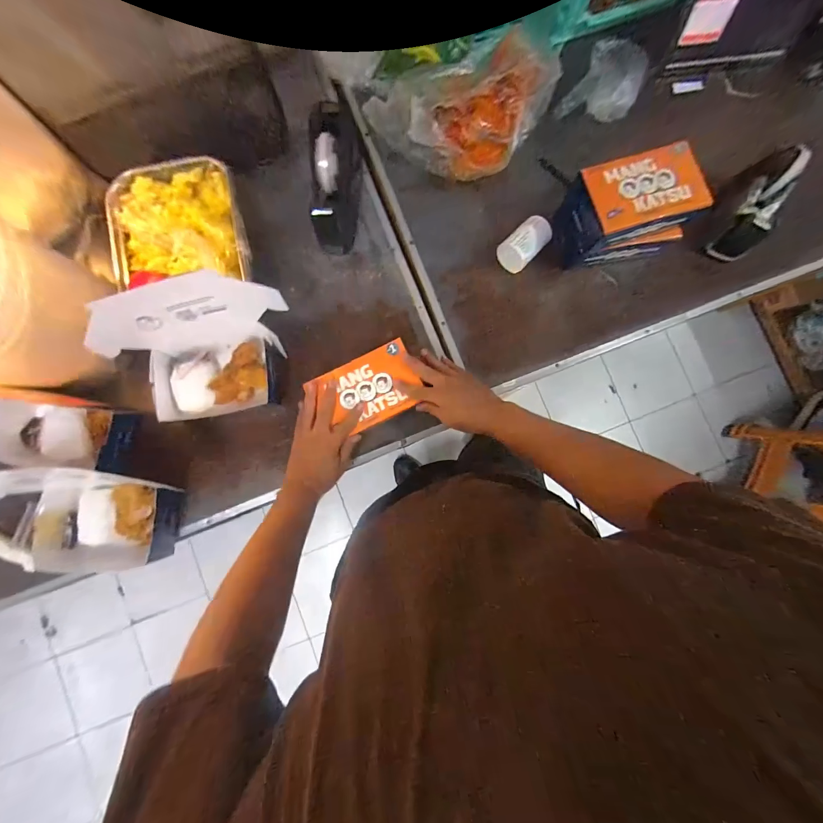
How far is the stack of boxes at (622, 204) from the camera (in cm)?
56.9
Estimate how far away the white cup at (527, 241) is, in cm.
62.5
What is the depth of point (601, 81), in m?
0.606
